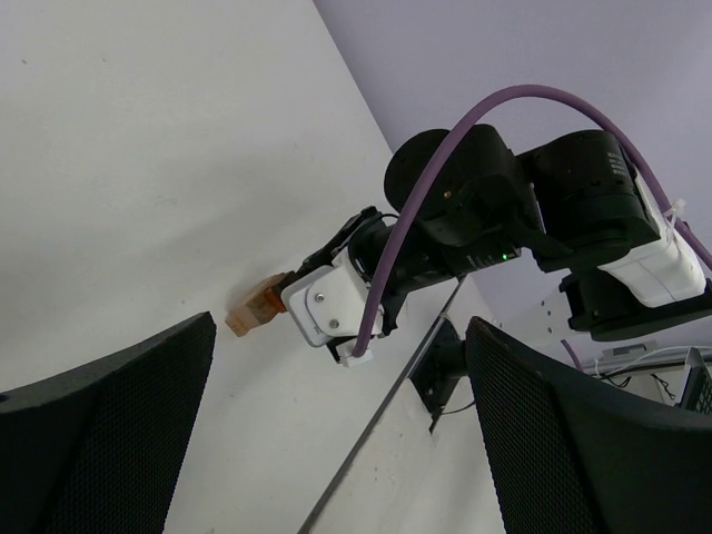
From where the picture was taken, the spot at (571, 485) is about 3.0 in away.
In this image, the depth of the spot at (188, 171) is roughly 20.1 in.
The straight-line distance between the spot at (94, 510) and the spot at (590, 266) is 11.8 in.
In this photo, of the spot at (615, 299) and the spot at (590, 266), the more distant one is the spot at (615, 299).
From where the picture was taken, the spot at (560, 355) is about 38.6 in away.
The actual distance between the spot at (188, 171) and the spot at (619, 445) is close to 20.7 in.
